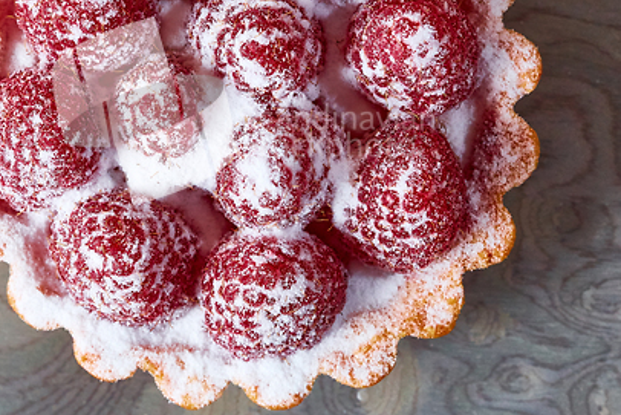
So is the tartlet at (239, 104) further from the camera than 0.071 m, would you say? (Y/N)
Y
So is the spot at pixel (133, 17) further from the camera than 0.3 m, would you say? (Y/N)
N
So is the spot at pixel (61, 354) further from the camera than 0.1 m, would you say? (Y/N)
Y
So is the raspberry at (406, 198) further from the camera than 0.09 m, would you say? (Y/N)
Y
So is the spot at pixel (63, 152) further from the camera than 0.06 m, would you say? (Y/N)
Y
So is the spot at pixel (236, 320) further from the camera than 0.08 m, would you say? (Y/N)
Y
